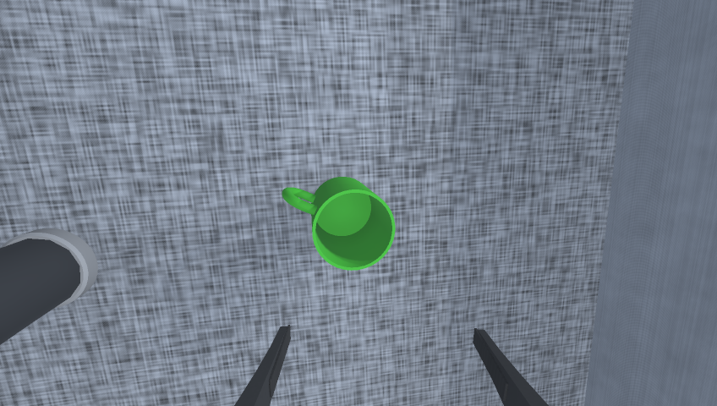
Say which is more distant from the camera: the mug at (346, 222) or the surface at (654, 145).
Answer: the surface at (654, 145)
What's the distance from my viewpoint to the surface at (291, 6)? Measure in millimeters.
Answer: 350 mm
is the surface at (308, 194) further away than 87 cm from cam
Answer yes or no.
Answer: no
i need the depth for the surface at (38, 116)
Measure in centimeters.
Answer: 33.3 cm
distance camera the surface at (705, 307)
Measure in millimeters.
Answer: 438 mm
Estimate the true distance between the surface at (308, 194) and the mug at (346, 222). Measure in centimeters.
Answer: 6.8 cm
